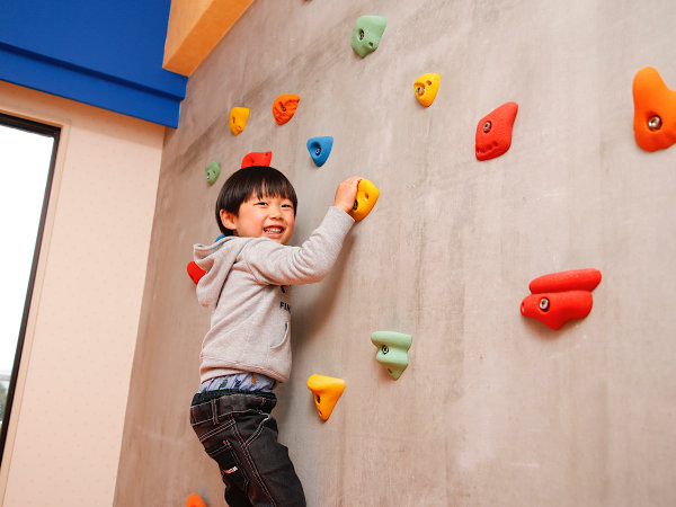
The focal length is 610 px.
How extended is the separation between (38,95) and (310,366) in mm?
2232

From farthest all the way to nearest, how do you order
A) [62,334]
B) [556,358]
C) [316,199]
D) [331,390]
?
[62,334] > [316,199] > [331,390] > [556,358]

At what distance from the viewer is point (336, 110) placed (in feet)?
5.67

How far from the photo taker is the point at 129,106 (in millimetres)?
2959

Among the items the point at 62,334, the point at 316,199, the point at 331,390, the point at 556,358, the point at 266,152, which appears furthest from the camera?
the point at 62,334

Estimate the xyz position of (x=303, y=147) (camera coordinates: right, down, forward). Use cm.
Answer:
(-11, -33, 188)

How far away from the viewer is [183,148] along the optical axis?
9.67 feet

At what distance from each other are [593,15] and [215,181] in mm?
1694

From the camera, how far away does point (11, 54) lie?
2.70 m

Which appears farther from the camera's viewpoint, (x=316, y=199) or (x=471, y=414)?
(x=316, y=199)

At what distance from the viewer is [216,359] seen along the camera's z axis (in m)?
1.51

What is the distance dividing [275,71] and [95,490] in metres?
2.06

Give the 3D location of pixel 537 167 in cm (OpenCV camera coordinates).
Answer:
(36, -15, 109)

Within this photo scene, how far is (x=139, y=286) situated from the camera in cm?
305

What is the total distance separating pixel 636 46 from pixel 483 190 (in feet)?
1.17

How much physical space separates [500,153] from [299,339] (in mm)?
780

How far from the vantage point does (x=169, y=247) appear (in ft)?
9.19

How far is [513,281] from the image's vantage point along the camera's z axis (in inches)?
42.9

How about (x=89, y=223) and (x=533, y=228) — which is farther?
(x=89, y=223)

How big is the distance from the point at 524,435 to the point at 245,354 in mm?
728

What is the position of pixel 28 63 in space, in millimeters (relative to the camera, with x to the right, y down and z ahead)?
(-1390, -853, 2736)

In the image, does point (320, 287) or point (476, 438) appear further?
point (320, 287)

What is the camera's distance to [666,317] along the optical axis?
2.79ft
